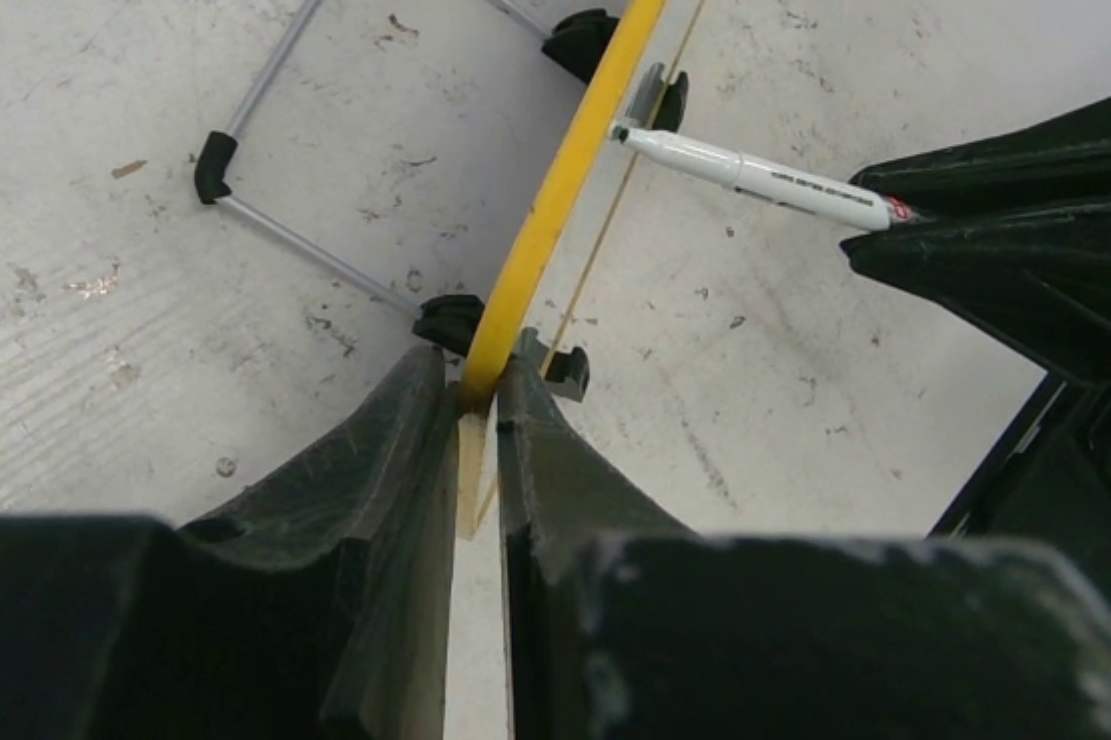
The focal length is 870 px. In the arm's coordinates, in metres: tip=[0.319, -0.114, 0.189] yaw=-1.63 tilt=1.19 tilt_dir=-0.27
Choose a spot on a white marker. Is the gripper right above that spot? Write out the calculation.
White marker: pixel (823, 197)
Going straight down, the gripper lands at: (248, 429)
Gap right in the image ≈ 0.100 m
Gap up in the image ≈ 0.051 m
Image right, in the arm's axes = (cos(yaw), sin(yaw)) = (cos(-1.63), sin(-1.63)) = (-0.059, -0.998)
Image up, in the arm's axes = (-sin(yaw), cos(yaw)) = (0.998, -0.059)
Move = gap right · image right + gap up · image up = 0.100 · (-0.059, -0.998) + 0.051 · (0.998, -0.059) = (0.045, -0.103) m
Goal = tip + move = (0.319, -0.114) + (0.045, -0.103) = (0.364, -0.217) m
Distance to move = √(0.045² + (-0.103)²) = 0.112 m
Lined up (within 0.02 m)? 0.112 ≥ 0.02, so no
